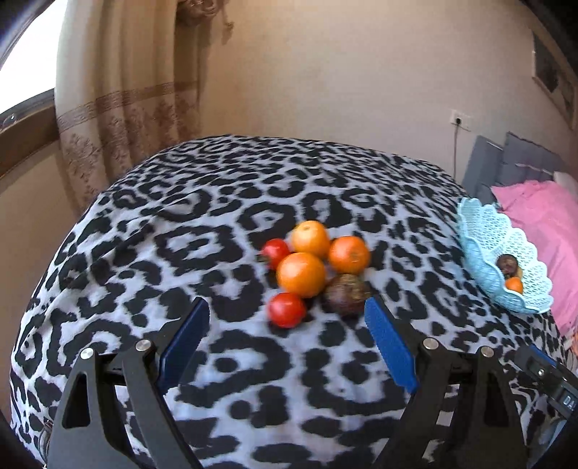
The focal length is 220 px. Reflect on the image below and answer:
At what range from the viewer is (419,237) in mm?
262

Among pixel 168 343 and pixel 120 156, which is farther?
pixel 120 156

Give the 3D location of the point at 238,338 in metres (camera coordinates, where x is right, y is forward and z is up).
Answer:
(-0.036, 0.153, -0.076)

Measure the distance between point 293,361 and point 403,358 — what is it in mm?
98

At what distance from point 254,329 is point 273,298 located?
2.9 centimetres

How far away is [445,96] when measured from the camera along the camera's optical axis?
83.1 cm

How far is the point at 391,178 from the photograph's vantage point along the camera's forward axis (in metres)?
0.39

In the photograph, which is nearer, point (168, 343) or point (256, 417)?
point (168, 343)

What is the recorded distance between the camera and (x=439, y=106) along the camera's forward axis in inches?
34.58

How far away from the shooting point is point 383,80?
86.4 centimetres

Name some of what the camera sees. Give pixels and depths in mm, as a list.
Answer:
- curtain [119, 108]: 402 mm
- dark passion fruit [345, 292]: 172 mm

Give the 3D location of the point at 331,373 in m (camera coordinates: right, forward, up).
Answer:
(0.032, 0.138, -0.098)

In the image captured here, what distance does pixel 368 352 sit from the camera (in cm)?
15.1

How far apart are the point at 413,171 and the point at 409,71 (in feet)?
2.92

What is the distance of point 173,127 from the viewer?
774mm

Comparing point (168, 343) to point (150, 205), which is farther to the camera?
point (150, 205)

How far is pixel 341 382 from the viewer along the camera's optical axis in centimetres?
13.3

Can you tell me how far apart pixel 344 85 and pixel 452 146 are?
30.10 inches
